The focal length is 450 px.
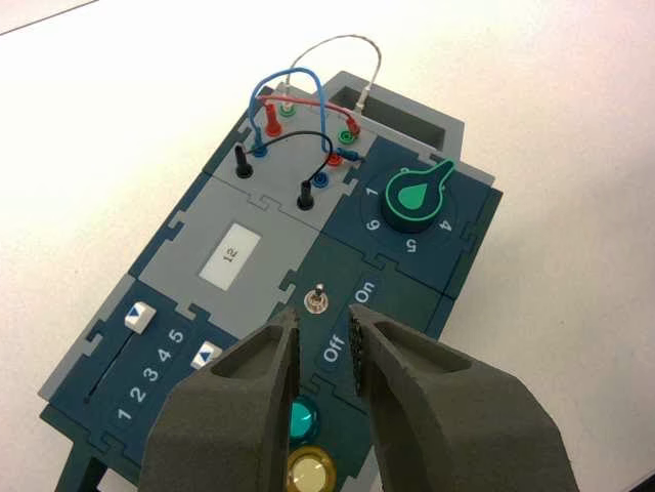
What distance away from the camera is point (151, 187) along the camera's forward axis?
44.4cm

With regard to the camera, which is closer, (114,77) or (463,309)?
(463,309)

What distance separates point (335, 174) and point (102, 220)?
9.58 inches

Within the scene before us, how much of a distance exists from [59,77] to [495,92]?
19.64 inches

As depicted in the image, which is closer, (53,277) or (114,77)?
(53,277)

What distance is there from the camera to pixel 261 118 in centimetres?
37.4

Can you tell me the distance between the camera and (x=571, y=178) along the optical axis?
0.472 meters

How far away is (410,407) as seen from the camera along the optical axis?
8.7 cm

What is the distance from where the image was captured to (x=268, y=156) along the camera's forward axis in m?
0.361

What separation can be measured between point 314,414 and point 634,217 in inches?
14.95

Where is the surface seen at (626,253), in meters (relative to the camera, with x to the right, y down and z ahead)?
(0.285, 0.007, 0.443)

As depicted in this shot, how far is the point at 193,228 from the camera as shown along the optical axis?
0.336 meters

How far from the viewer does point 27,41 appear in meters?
0.509

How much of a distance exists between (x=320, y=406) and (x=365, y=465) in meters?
0.046

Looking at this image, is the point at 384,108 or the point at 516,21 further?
the point at 516,21

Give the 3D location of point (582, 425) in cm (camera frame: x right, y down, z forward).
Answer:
(21.2, 15.0, 38.3)

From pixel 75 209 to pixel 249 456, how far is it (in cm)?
44.3

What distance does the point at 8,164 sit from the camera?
0.446 metres

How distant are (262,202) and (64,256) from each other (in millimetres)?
219

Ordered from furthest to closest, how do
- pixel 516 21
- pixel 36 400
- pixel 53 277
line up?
pixel 516 21
pixel 53 277
pixel 36 400

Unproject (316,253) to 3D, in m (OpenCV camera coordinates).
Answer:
(-0.009, 0.006, 0.333)

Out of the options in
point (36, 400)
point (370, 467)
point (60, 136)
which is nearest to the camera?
point (370, 467)

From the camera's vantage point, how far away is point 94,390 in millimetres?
288
